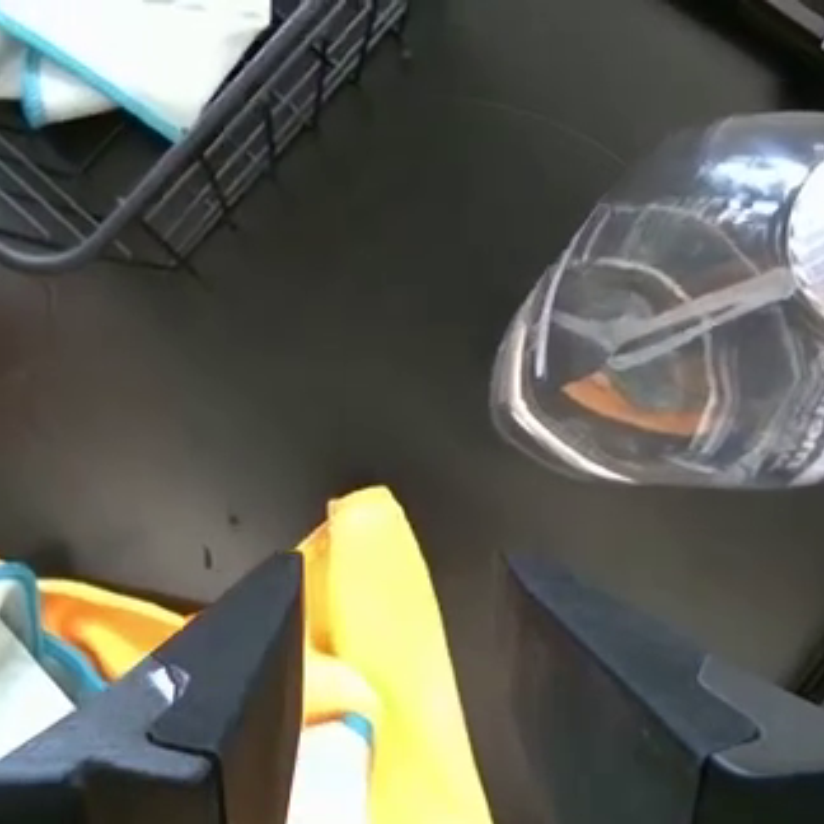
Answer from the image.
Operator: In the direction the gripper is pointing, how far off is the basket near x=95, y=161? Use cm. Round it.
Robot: ~26 centimeters
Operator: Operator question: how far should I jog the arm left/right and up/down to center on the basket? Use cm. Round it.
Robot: left by 11 centimeters / up by 5 centimeters
